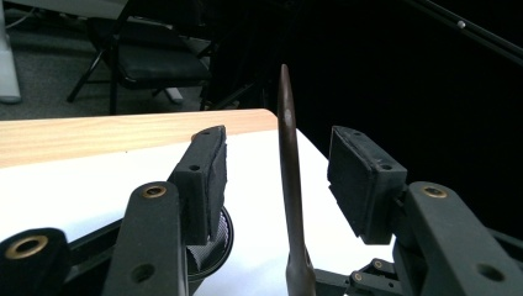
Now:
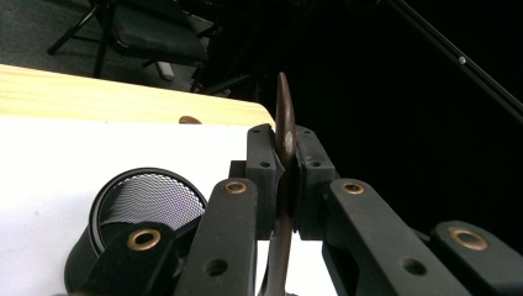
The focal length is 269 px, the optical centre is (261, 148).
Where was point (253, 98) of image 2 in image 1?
[262, 104]
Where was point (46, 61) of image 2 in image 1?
[67, 109]
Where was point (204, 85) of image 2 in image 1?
[212, 101]
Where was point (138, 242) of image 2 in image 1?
on the gripper
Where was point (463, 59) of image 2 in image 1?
[462, 23]
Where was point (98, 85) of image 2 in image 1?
[114, 121]
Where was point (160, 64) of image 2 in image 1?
[169, 90]
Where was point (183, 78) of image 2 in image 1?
[192, 99]
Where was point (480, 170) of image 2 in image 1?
[504, 131]
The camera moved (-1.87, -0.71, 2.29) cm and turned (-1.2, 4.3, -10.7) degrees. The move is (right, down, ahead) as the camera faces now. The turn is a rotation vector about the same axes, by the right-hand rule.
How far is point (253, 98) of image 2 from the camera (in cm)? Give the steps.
Same point in image 1: (262, 104)
Lens distortion: small
Without the rotation = (262, 104) rotated by (1.2, -4.3, 10.7) degrees = (251, 97)
Shift in x = 251 - 253 = -2 px, too small to triangulate
Depth: about 148.0 cm
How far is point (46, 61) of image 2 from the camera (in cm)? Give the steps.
Same point in image 1: (67, 109)
Lens distortion: small
Without the rotation = (67, 109) rotated by (1.2, -4.3, 10.7) degrees = (46, 61)
Shift in x = 46 - 46 = 0 px, too small to triangulate
Depth: about 111.2 cm
